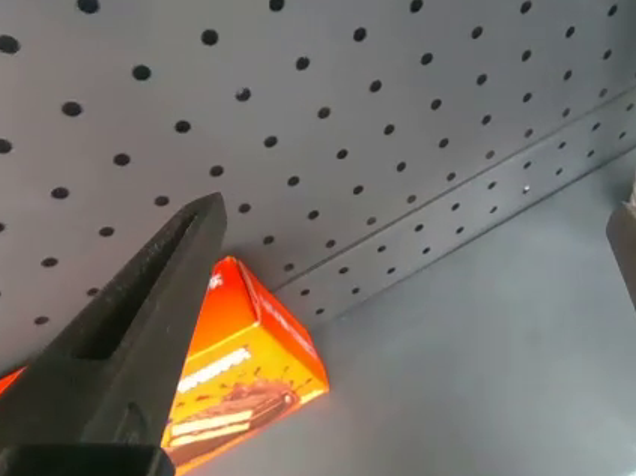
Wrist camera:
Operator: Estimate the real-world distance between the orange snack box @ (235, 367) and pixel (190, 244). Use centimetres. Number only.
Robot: 12.4
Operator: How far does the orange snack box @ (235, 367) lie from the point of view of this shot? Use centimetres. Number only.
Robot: 21.9
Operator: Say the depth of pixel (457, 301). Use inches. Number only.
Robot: 11.0
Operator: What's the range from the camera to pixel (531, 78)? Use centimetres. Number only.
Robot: 22.9
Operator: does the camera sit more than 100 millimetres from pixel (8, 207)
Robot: Yes.
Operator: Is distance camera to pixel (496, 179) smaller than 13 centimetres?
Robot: No.
